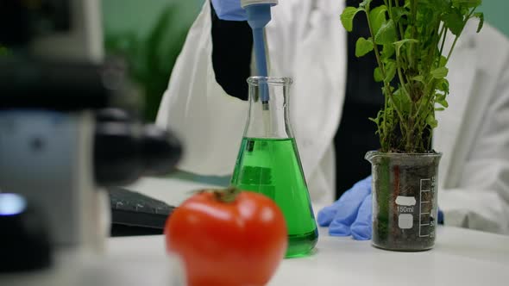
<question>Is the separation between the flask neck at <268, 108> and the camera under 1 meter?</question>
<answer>yes</answer>
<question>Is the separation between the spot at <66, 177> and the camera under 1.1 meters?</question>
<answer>yes</answer>
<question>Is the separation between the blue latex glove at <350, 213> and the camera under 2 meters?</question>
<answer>yes</answer>
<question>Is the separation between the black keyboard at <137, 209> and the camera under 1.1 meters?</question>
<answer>yes</answer>
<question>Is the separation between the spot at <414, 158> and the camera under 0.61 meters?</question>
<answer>no</answer>
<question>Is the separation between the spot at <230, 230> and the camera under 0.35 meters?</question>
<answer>no</answer>
